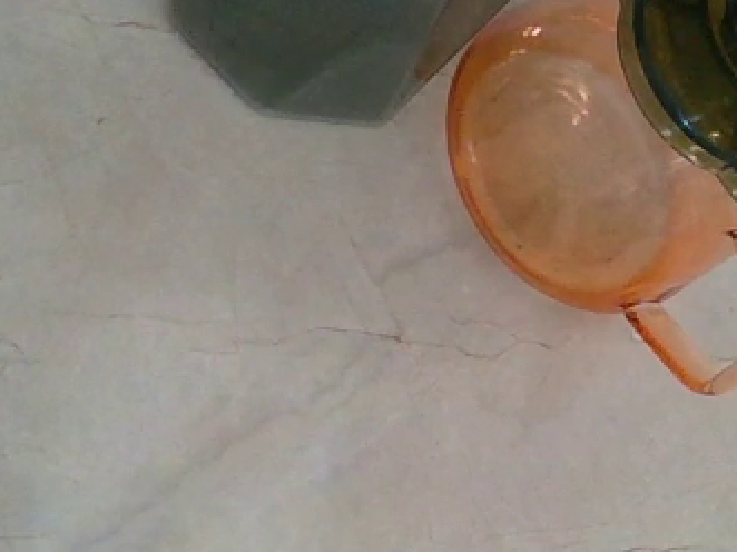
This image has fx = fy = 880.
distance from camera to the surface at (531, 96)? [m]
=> 0.284 metres
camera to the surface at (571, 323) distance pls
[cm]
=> 27.5 centimetres
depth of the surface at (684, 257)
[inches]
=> 9.6 inches
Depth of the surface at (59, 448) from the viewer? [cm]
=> 20.7 centimetres
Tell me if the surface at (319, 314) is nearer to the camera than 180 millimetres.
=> No
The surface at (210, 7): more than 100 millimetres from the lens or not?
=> Yes
